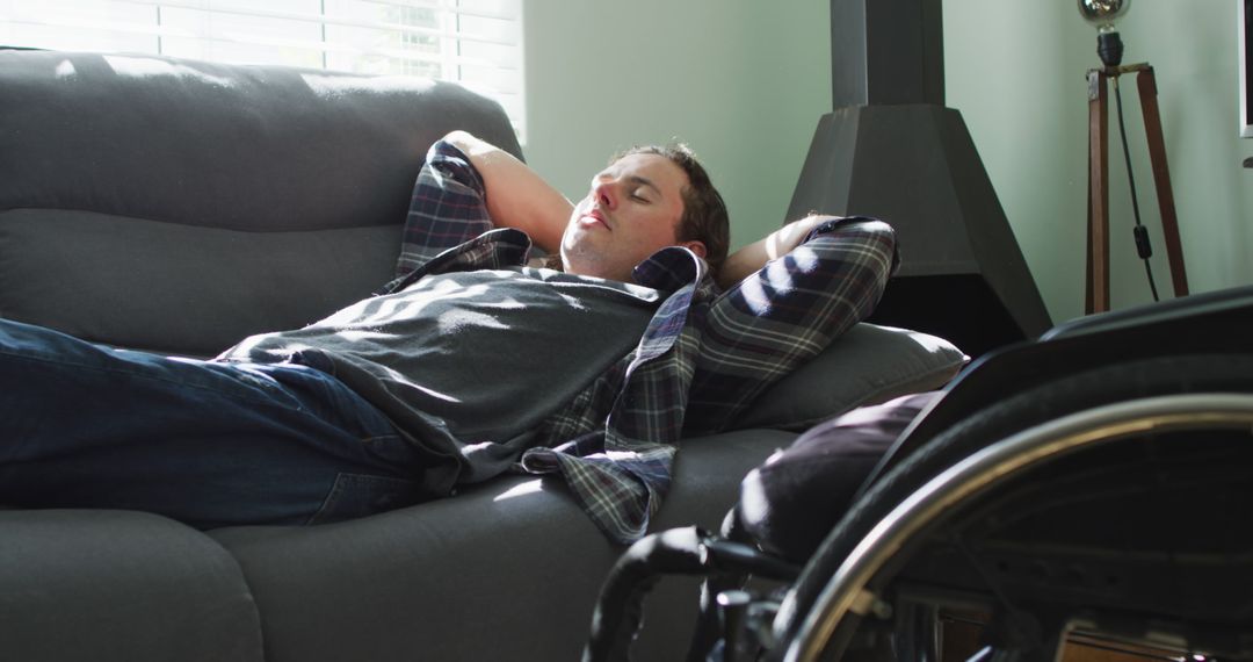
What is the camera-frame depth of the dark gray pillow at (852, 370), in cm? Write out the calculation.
Opposite edges: (737, 427), (966, 354)
Physical size across the line of sight ≈ 31.1 cm
Size in the image = √((966 - 737)² + (427 - 354)²) = 240 px
Focal length ≈ 1250 px
Depth = focal length × physical size / size in the image = 1250 × 31.1 / 240 = 162.0 cm
